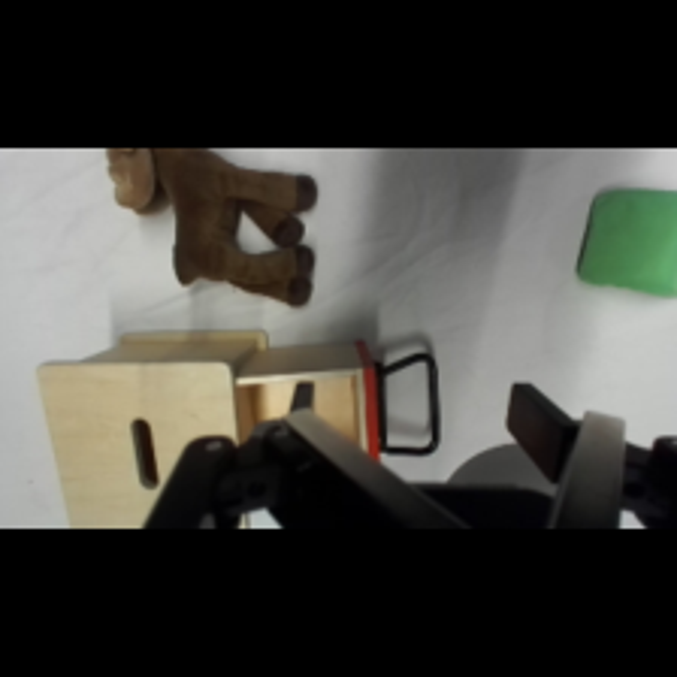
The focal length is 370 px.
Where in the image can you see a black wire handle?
(406,400)

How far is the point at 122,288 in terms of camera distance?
14.44 inches

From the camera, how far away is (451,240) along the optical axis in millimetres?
336

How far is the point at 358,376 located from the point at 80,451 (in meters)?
0.230

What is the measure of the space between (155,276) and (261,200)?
0.140 metres

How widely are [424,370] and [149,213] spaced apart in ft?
1.000

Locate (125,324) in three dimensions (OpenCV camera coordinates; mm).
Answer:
(-220, -19, 375)

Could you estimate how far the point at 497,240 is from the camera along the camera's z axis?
0.334m

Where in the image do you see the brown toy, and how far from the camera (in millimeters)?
[228, 225], 318 millimeters

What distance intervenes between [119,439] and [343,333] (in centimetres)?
21.0

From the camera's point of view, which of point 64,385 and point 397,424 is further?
point 397,424

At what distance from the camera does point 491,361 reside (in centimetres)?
35.9

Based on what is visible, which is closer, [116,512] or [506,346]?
[116,512]

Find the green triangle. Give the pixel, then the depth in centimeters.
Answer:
(633,243), 29.8 centimeters

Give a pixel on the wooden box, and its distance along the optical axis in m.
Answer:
(143, 424), 0.298 m

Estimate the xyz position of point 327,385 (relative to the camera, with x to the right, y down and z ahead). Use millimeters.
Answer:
(-12, 43, 370)

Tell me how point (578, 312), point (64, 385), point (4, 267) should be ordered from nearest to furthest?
1. point (64, 385)
2. point (578, 312)
3. point (4, 267)

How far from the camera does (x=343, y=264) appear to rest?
13.69 inches

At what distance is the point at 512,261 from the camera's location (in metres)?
0.337

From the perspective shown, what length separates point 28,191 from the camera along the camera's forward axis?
35.2cm

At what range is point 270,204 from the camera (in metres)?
0.309
